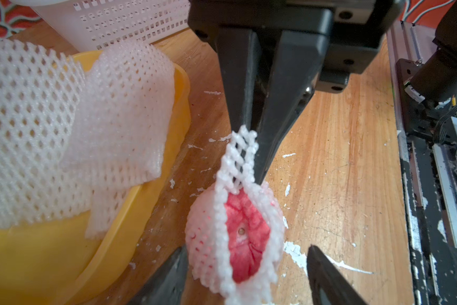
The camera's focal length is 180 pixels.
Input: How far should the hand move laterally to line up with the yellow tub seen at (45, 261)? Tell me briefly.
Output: Around 20.2 centimetres left.
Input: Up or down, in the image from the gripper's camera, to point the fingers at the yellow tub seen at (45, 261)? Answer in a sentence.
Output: Shift down, then it points at the yellow tub seen at (45, 261).
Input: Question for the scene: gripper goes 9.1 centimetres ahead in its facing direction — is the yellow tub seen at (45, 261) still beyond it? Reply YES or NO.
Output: NO.
